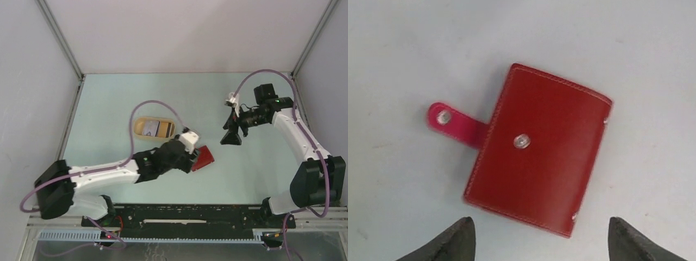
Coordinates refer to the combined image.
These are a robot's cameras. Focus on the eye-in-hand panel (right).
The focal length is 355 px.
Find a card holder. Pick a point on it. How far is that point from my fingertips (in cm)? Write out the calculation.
Where the fingertips would meet: pixel (540, 225), depth ≈ 14.9 cm
Card holder: pixel (538, 161), depth ≈ 24.0 cm
Ahead = object depth − fingertip depth = 24.0 − 14.9 = 9.1 cm
Right of the fingertips ≈ -0.3 cm
Down from the fingertips ≈ -3.3 cm
Total distance = √(ahead² + right² + down²) = √(9.1² + (-0.3)² + (-3.3)²) = 9.7 cm
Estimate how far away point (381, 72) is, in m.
0.272
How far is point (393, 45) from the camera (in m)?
0.274
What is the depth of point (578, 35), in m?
0.278
